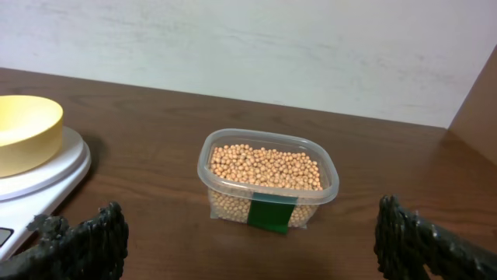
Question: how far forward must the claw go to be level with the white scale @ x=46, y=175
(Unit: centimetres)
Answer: 15.9 cm

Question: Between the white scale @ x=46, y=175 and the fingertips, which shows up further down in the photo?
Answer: the fingertips

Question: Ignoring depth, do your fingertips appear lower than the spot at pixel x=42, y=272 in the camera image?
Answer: no

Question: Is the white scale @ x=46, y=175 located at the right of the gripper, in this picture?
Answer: no

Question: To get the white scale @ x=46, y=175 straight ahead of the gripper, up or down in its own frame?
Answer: down

